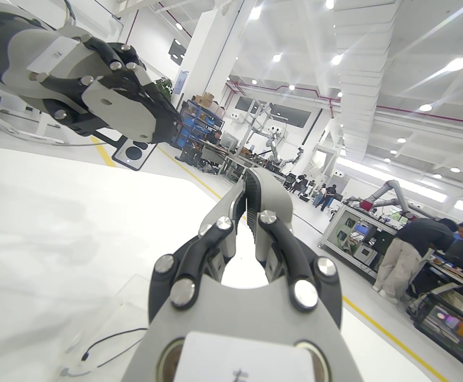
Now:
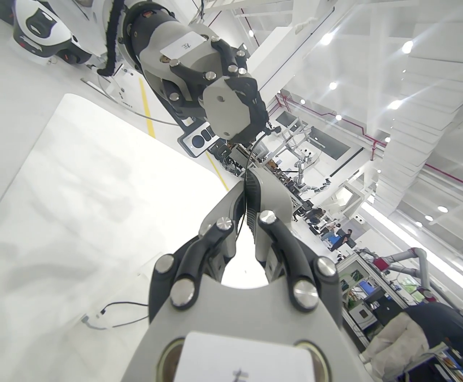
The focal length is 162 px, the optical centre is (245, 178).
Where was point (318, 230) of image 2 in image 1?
[307, 196]
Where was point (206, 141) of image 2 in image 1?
[143, 150]
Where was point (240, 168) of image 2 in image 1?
[216, 166]
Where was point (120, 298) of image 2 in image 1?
[104, 335]
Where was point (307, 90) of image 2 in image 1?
[254, 69]
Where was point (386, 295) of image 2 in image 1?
[378, 229]
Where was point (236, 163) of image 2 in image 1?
[211, 163]
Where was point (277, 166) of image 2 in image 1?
[252, 152]
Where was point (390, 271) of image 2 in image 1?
[377, 208]
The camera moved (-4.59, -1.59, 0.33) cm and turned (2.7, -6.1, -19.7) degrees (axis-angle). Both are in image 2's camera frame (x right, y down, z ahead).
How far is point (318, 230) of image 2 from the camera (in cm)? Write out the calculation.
In image 1: (307, 196)
Lens distortion: small
With the camera's turn undone = (307, 196) rotated by (-2.7, 6.1, 19.7) degrees = (316, 229)
Disparity in x = 316 − 318 = -2 px, too small to triangulate
Estimated depth ≈ 534.5 cm
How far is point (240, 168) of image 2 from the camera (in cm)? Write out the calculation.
In image 1: (216, 166)
Lens distortion: small
With the camera's turn undone = (216, 166) rotated by (-2.7, 6.1, 19.7) degrees = (238, 168)
Disparity in x = 238 − 240 = -2 px, too small to triangulate
Estimated depth ≈ 417.2 cm
